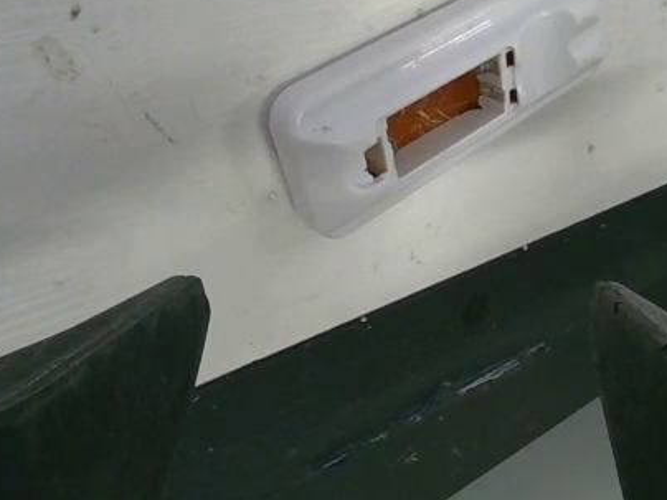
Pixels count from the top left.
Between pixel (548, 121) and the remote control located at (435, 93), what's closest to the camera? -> The remote control located at (435, 93)
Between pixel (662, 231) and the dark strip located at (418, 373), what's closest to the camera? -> The dark strip located at (418, 373)
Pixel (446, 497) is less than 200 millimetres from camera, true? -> Nope
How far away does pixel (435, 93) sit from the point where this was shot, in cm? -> 21.3 centimetres
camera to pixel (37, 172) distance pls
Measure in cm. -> 17.5 centimetres
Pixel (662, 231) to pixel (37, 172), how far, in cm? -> 32.1 centimetres
